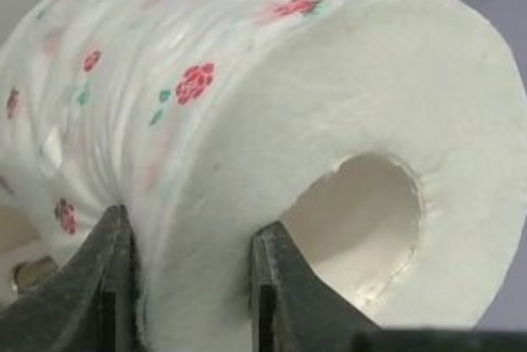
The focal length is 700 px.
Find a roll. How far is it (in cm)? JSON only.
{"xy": [210, 93], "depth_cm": 12.7}
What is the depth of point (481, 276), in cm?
18.2
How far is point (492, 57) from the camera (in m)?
0.161
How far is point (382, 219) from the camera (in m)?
0.166
